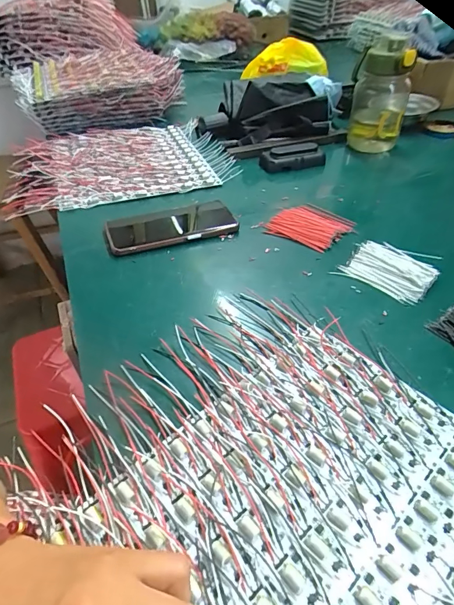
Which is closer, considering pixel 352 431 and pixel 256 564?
pixel 256 564

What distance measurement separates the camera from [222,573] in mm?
222

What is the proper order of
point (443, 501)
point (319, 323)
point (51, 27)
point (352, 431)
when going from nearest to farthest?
point (443, 501) < point (352, 431) < point (319, 323) < point (51, 27)

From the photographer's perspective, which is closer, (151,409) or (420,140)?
(151,409)

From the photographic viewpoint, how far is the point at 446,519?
0.799 feet

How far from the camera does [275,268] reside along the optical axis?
1.451 feet

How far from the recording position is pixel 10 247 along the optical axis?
1.545 m

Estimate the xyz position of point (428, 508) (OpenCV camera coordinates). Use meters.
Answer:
(0.129, 0.132, 0.248)

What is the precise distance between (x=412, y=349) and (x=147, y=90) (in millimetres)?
721

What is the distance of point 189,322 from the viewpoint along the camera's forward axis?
372mm

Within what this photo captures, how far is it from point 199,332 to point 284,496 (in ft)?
0.542

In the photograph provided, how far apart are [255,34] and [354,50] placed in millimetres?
308

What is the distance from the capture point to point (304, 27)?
1.126 meters

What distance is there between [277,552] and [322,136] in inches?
25.40

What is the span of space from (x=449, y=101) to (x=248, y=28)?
57.8 centimetres

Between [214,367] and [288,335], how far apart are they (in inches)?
3.09

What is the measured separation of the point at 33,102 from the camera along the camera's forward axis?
0.753 m

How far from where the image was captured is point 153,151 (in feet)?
2.251

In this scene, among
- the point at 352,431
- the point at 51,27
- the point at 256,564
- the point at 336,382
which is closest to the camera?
the point at 256,564

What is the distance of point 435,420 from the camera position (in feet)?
0.956

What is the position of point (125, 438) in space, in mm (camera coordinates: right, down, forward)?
(-75, 100, 283)

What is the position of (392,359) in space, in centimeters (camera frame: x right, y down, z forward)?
(14.5, 5.0, 33.8)
